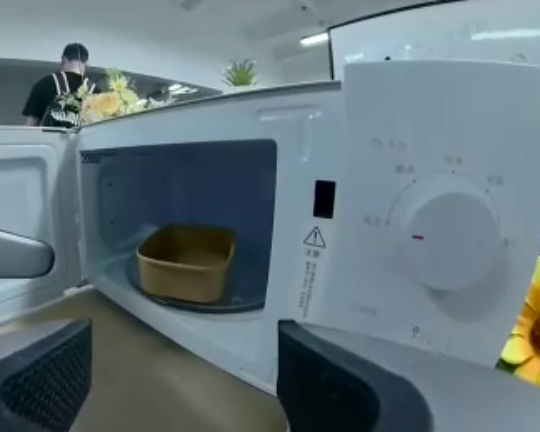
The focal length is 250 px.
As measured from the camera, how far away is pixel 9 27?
1.212 m

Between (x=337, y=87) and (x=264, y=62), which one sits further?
(x=264, y=62)

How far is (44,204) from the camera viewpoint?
0.774 ft

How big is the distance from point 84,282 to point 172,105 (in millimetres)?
302

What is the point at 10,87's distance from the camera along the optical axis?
1623 mm

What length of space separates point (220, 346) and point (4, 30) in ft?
10.898

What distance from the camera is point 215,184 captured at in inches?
17.90

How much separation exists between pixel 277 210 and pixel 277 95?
0.245 feet

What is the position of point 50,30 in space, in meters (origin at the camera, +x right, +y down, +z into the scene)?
(-2.167, -2.043, 1.584)

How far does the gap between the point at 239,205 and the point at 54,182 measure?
0.299m

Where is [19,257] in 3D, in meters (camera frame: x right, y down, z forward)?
(-0.143, 0.029, 0.099)

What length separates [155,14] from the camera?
2.507 metres

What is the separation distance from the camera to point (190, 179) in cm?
47.4

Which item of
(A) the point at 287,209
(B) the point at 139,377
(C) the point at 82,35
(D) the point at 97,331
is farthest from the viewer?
(C) the point at 82,35

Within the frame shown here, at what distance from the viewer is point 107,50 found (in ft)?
7.200

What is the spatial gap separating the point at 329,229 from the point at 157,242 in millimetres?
256

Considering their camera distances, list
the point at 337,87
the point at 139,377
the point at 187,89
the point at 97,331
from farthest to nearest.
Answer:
1. the point at 187,89
2. the point at 97,331
3. the point at 139,377
4. the point at 337,87

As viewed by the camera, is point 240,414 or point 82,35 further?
point 82,35

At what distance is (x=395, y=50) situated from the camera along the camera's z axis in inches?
44.44

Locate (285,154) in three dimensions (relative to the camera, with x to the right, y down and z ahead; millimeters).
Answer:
(11, -39, 163)

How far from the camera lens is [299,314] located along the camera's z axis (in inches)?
7.03

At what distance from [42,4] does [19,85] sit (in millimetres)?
1006
